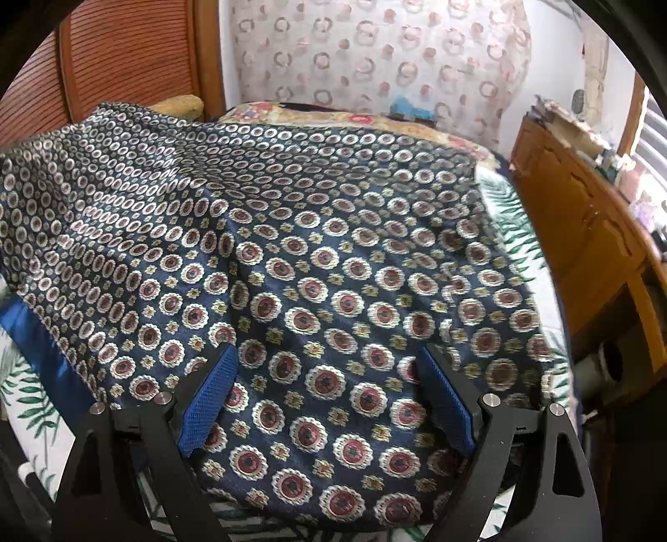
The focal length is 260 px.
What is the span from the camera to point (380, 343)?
11.5 cm

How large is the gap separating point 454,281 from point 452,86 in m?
1.930

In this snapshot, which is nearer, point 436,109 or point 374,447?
point 374,447

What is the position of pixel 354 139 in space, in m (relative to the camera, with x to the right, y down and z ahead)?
(0.028, -0.143, 0.241)

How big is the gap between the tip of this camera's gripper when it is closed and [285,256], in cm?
5.5

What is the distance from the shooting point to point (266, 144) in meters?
0.253

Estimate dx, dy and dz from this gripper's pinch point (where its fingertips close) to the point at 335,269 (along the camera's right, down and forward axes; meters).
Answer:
(0.003, -0.040, 0.012)

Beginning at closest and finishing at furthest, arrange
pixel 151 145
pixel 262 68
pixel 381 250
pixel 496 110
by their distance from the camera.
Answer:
pixel 381 250 → pixel 151 145 → pixel 496 110 → pixel 262 68

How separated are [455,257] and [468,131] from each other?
1932 mm

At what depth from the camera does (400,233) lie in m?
0.164

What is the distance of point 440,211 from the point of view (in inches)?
6.80

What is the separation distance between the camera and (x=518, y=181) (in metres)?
1.392

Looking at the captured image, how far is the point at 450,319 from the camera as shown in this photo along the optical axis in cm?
12.2

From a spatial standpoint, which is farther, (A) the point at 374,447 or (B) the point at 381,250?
(B) the point at 381,250

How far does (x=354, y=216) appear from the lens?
0.172 m

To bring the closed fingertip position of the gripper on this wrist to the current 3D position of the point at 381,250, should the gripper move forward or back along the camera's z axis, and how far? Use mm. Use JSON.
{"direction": "forward", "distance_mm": 23}

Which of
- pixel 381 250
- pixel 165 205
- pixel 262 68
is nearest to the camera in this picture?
pixel 381 250

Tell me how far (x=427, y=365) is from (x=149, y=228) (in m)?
0.205

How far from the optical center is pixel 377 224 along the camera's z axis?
16.8cm

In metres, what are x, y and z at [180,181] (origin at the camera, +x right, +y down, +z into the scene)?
(-0.128, -0.083, 0.186)

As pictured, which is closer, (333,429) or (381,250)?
(333,429)

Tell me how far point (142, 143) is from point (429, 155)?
34.4 centimetres

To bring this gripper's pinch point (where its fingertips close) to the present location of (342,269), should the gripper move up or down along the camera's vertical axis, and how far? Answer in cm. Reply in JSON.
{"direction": "up", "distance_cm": 4.0}

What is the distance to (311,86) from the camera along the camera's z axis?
156.0 centimetres

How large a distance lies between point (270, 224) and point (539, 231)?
163.2 centimetres

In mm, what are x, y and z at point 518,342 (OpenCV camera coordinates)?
(92, 31, 95)

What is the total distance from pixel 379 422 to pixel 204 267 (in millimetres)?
121
